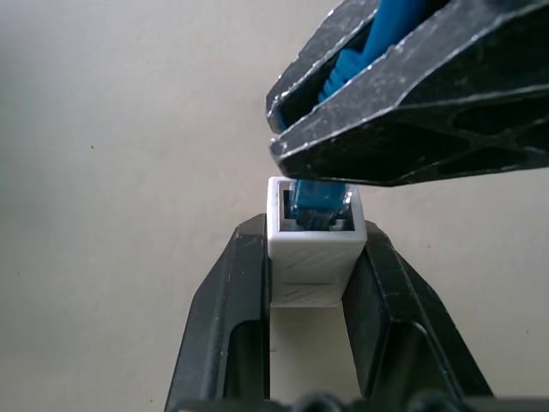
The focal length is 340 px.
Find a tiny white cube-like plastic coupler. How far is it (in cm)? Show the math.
Pixel: (313, 262)
Opposite edges: (268, 242), (364, 242)
Size in pixels = 364 - 268 = 96 px
True size: about 2.1 cm
Distance = focal length * true size / size in pixels = 340 * 2.1 / 96 = 7.4 cm
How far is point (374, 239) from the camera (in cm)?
7.9
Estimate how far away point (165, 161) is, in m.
0.119
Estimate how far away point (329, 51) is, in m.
0.066
